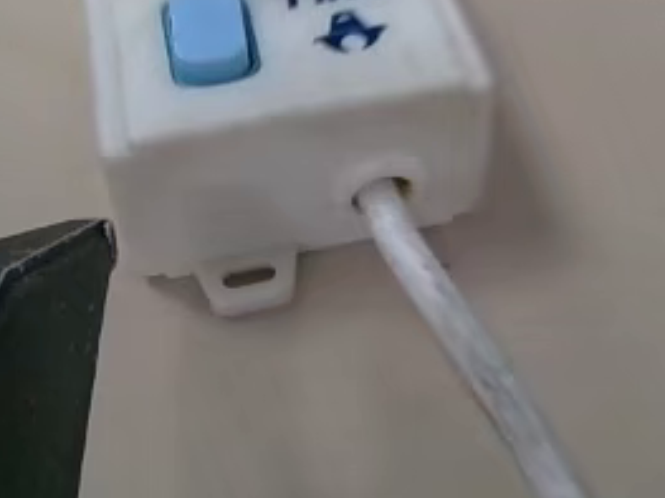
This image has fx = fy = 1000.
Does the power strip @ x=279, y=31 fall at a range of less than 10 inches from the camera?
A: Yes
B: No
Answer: A
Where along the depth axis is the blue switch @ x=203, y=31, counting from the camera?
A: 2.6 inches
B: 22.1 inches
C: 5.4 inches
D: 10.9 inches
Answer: C
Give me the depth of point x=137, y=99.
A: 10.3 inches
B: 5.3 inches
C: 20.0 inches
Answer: B
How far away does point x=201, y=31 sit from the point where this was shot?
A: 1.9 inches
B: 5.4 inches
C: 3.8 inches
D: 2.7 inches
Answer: B
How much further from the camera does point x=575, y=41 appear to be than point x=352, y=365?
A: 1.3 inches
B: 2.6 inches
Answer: A
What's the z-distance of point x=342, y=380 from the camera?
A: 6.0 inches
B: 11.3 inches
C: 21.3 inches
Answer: A
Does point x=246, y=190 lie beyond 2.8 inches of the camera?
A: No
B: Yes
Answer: B
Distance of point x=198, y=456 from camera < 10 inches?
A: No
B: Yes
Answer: B
